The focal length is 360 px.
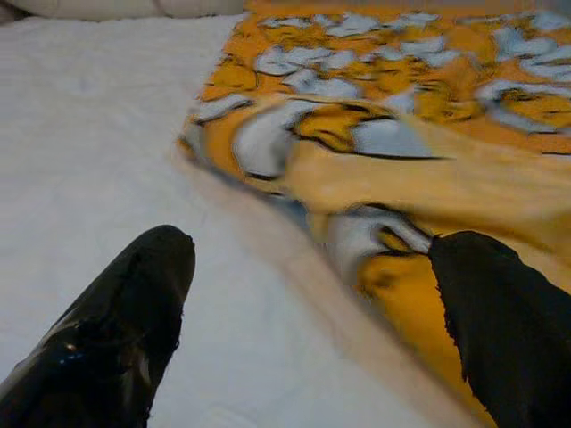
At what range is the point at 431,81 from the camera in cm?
56.0

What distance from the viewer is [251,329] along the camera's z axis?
0.919 ft

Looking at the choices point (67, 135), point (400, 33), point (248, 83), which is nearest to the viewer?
point (67, 135)

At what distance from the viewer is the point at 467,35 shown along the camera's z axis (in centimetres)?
82.2

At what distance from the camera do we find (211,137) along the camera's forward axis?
404 millimetres

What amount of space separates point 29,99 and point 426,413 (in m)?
0.732

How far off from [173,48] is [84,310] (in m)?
0.885

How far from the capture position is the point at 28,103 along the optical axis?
1.999 feet

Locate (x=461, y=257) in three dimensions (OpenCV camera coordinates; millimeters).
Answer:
(44, 11, 89)

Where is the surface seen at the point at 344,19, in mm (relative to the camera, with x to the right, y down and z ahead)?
(163, -515, 960)

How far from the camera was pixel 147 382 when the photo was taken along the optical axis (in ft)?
0.226

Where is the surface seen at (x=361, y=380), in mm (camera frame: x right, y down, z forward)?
(54, 116, 249)

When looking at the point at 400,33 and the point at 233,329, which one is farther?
the point at 400,33

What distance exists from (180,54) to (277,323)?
0.703 metres

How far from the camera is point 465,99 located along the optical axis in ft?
1.830

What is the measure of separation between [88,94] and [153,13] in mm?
579

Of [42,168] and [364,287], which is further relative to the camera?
[42,168]

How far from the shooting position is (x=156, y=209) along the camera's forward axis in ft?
1.272

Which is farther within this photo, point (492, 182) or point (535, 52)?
point (535, 52)

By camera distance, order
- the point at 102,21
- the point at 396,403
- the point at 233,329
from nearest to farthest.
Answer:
the point at 396,403, the point at 233,329, the point at 102,21

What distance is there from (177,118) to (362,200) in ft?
1.258

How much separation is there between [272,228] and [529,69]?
62.7cm

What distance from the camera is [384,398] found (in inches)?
9.44
